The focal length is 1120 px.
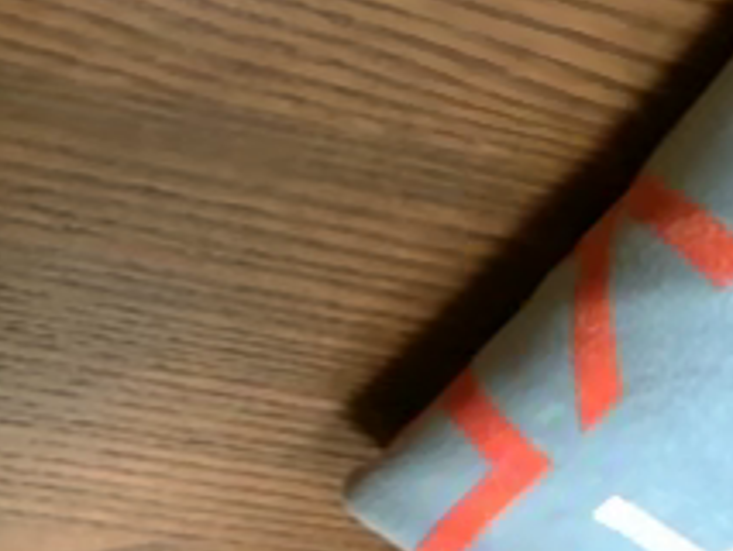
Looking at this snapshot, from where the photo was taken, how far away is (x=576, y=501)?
0.680 ft

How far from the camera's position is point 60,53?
7.03 inches

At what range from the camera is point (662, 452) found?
0.208 metres

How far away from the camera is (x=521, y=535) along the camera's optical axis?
20.7 centimetres

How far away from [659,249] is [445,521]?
0.060 m

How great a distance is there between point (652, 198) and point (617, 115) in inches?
0.68

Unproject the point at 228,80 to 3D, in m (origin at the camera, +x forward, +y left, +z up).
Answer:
(0.188, 0.024, 0.033)

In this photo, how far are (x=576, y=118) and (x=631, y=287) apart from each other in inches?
1.26

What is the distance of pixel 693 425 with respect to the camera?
0.208m

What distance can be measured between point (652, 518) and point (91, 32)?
0.132m

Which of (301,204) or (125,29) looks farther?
(301,204)

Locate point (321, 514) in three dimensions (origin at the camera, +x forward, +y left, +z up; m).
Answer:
(0.232, 0.010, -0.050)

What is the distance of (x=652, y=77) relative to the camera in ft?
0.686

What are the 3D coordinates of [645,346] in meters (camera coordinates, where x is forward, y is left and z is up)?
(0.202, -0.047, -0.012)

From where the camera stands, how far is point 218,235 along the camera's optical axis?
0.200m

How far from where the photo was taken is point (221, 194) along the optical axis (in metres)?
0.196

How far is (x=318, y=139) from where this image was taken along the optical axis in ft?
0.647

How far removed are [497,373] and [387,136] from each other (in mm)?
47

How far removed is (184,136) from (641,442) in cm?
9.7
